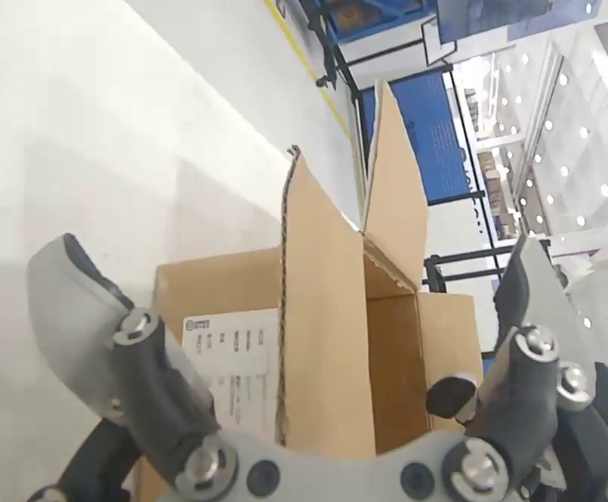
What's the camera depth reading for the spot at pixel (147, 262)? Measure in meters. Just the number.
0.28
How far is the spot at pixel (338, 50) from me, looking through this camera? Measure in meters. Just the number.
3.19
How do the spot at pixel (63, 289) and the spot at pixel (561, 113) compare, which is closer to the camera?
spot at pixel (63, 289)
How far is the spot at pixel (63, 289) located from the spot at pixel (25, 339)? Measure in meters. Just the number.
0.13
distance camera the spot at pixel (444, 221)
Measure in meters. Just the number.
3.25
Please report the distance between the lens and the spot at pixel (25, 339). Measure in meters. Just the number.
0.19
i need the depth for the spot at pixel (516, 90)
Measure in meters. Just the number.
4.77
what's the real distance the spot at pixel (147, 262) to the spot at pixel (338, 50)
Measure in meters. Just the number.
3.48
